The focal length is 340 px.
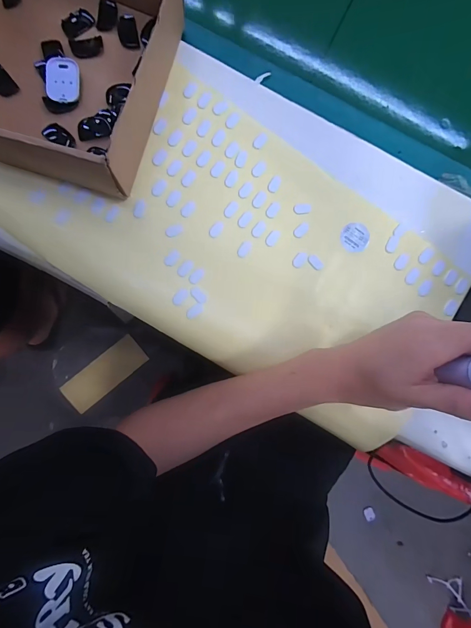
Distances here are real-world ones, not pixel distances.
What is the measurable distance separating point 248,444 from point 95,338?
760 mm

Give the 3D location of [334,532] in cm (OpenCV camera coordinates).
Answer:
(32.2, 70.9, 109.2)

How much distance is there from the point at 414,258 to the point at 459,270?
51 mm

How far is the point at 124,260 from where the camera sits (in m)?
0.322

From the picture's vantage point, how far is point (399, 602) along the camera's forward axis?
106.4 centimetres

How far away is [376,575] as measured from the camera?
42.44 inches

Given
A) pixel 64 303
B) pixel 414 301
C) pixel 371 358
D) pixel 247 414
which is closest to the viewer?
pixel 371 358

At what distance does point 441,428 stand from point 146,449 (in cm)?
29.9

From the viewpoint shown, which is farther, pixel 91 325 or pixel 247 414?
pixel 91 325

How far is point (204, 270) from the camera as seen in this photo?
0.330 metres

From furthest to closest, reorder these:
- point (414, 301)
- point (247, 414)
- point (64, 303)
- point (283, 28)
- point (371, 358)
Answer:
1. point (283, 28)
2. point (64, 303)
3. point (414, 301)
4. point (247, 414)
5. point (371, 358)

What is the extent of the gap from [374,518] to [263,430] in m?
0.924

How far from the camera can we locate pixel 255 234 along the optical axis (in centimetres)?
34.0

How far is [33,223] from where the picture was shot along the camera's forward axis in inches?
12.44

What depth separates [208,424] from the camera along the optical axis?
12.78 inches

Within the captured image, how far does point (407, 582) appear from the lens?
1.071 m

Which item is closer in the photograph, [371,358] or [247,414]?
[371,358]

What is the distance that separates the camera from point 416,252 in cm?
34.4

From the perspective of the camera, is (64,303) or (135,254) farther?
(64,303)

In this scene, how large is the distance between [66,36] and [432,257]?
0.427m

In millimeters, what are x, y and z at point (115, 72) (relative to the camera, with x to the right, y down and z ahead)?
(-119, -239, 333)

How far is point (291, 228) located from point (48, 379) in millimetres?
981

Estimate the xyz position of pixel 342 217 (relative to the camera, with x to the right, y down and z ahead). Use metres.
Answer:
(0.111, -0.100, 0.348)
